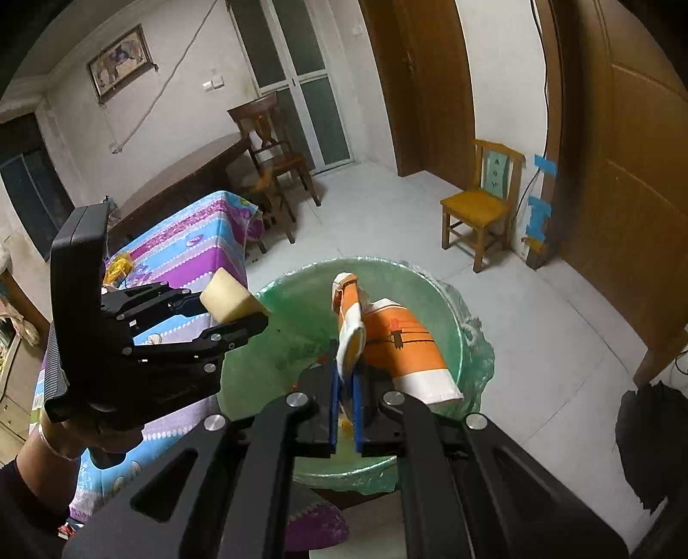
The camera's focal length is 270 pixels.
depth reading for pixel (268, 438) (centimeters): 6.1
closer to viewer pixel (522, 358) vs the sponge at (227, 295): sponge at (227, 295)
pixel (348, 153)/the crumpled orange-and-white paper cup at (396, 344) farther from lens: pixel (348, 153)
